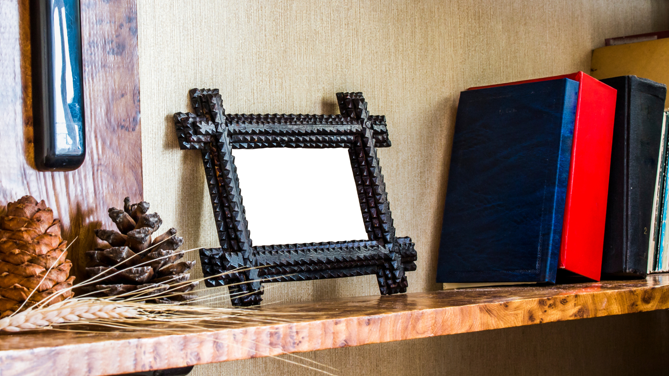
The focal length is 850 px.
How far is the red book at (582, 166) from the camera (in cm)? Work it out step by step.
Endpoints: (498, 83), (598, 280)
True span ≈ 29.3 cm
Span in pixels = sqrt((598 - 498)^2 + (280 - 83)^2) = 221 px
Distance = focal length * true span / span in pixels = 850 * 29.3 / 221 = 112.7 cm
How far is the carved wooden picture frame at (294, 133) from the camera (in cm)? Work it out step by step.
Endpoints: (199, 251), (416, 252)
True span ≈ 25.5 cm
Span in pixels = sqrt((416 - 199)^2 + (252 - 251)^2) = 217 px
Distance = focal length * true span / span in pixels = 850 * 25.5 / 217 = 99.9 cm
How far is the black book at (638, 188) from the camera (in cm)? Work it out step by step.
Endpoints: (633, 75), (633, 275)
True span ≈ 27.4 cm
Span in pixels = 275 - 75 = 200 px
Distance = focal length * true span / span in pixels = 850 * 27.4 / 200 = 116.5 cm
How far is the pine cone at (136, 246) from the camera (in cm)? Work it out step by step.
Endpoints: (76, 289), (193, 289)
True span ≈ 11.3 cm
Span in pixels = 193 - 76 = 117 px
Distance = focal length * true span / span in pixels = 850 * 11.3 / 117 = 82.1 cm
